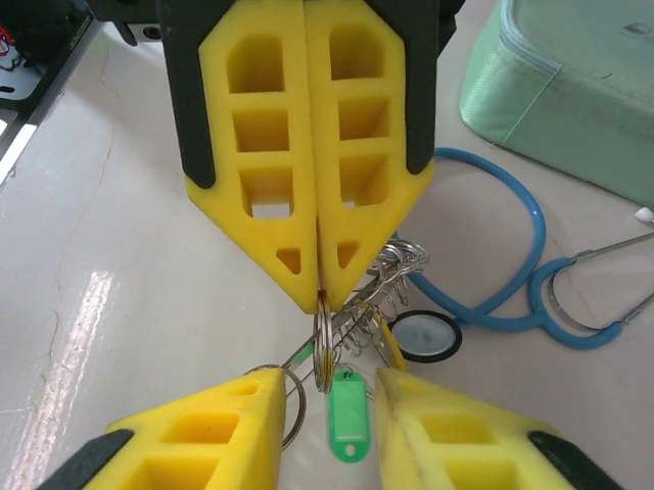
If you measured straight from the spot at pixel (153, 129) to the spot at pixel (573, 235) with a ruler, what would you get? Approximately 35.1cm
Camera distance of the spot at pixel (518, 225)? Approximately 32.7cm
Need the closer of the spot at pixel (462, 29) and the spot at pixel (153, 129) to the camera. The spot at pixel (153, 129)
